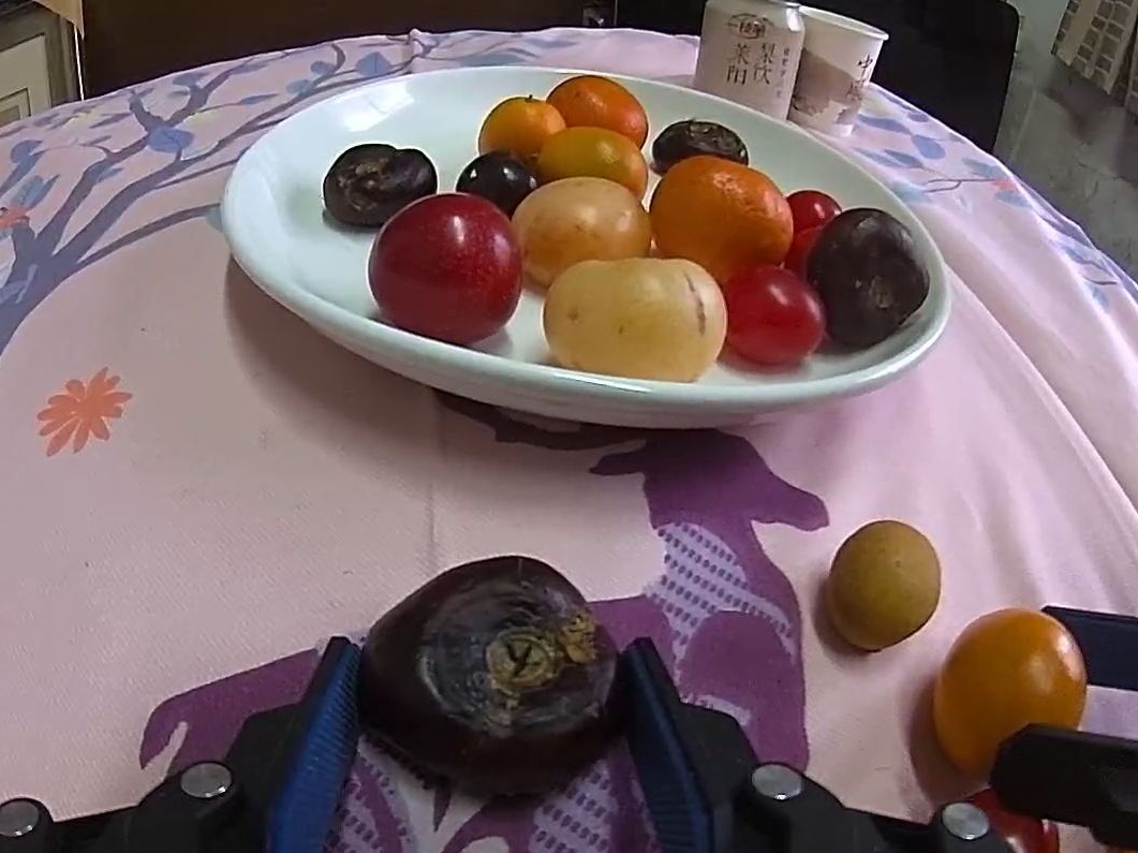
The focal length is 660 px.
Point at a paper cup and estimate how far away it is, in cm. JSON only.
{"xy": [841, 50], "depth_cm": 30.6}
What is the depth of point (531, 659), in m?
0.109
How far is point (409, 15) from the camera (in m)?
0.841
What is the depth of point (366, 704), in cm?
11.3
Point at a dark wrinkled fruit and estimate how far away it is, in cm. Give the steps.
Pixel: (489, 670)
Opposite edges: (360, 677), (612, 673)
Apparent size = √((612 - 360)² + (677 - 673)²) = 252 px
Real size ≈ 4.4 cm
Depth = focal length × real size / apparent size = 660 × 4.4 / 252 = 11.5 cm
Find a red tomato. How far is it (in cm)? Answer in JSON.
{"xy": [776, 321], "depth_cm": 16.3}
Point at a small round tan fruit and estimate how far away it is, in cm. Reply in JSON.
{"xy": [883, 583], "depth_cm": 11.9}
